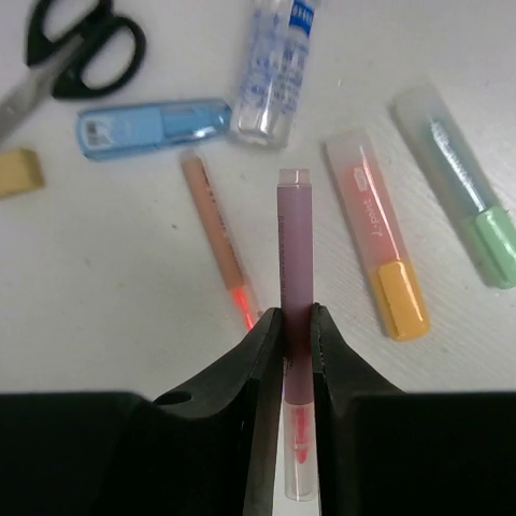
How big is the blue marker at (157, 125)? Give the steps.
Real size ~ 8.3 cm
Opposite edges: (77, 138), (230, 114)
Size in pixels = sqrt((230 - 77)**2 + (138 - 114)**2) = 155 px
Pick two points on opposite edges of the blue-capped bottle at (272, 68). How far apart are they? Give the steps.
Real size ~ 2.8 cm
Opposite edges: (245, 63), (302, 75)
Size in pixels = sqrt((302 - 245)**2 + (75 - 63)**2) = 58 px
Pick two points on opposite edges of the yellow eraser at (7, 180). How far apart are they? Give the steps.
Real size ~ 2.2 cm
Opposite edges: (1, 155), (11, 194)
Size in pixels = sqrt((11 - 1)**2 + (194 - 155)**2) = 40 px
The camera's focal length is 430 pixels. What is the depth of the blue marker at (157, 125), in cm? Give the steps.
Depth = focal length * real size / size in pixels = 430 * 8.3 / 155 = 23.0 cm
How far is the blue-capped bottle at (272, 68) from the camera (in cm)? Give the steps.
Depth = focal length * real size / size in pixels = 430 * 2.8 / 58 = 20.8 cm
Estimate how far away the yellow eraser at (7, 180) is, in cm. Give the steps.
Depth = focal length * real size / size in pixels = 430 * 2.2 / 40 = 23.7 cm
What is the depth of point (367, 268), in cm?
23.1
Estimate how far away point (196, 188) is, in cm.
23.1
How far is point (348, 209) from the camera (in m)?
0.227
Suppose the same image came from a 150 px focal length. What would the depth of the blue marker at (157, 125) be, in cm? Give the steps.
Depth = focal length * real size / size in pixels = 150 * 8.3 / 155 = 8.0 cm
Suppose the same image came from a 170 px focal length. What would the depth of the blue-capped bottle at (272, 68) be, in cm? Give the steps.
Depth = focal length * real size / size in pixels = 170 * 2.8 / 58 = 8.2 cm
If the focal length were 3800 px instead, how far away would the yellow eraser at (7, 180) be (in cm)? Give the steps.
Depth = focal length * real size / size in pixels = 3800 * 2.2 / 40 = 209.0 cm
